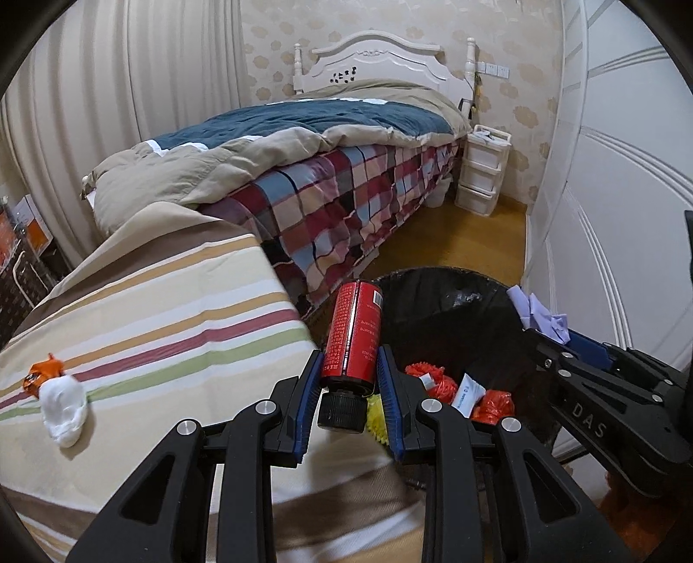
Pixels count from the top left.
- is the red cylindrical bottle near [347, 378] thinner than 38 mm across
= Yes.
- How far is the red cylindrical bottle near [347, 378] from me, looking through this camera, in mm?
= 101
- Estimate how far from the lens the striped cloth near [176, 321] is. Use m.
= 0.180
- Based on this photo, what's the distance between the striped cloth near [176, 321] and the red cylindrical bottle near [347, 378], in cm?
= 15.7
